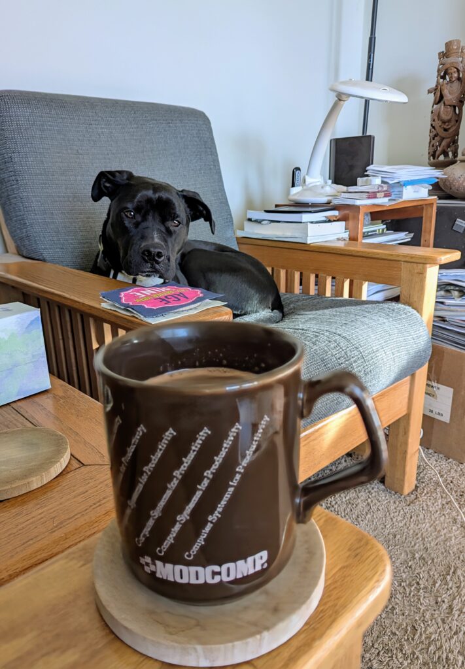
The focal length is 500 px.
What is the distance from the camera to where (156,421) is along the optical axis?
0.80 ft

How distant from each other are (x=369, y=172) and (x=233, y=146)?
555mm

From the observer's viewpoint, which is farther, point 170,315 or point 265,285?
point 265,285

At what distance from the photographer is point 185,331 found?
0.32 meters

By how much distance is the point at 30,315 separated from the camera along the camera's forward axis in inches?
30.1

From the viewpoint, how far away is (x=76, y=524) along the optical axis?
0.44 m

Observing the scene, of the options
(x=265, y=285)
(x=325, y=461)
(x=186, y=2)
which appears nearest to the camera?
(x=325, y=461)

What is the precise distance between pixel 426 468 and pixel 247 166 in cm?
136

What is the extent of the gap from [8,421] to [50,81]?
122cm

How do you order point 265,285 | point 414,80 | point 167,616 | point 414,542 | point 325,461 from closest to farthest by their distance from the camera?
point 167,616
point 325,461
point 414,542
point 265,285
point 414,80

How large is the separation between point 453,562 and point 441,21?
2.24 metres

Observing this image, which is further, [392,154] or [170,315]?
[392,154]

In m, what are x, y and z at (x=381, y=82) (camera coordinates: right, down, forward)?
(0.74, -1.24, 2.48)

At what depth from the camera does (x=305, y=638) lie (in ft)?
0.93

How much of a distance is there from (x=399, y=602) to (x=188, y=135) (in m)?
1.37

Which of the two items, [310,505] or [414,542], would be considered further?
[414,542]

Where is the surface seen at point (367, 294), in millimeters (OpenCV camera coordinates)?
(441, -132, 1646)

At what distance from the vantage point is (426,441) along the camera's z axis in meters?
1.57

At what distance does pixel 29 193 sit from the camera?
124 centimetres

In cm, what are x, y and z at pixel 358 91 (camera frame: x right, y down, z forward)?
(40, -78, 161)

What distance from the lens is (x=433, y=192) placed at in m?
2.02

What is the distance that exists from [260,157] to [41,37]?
3.18 feet

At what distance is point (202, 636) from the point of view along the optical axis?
268 mm
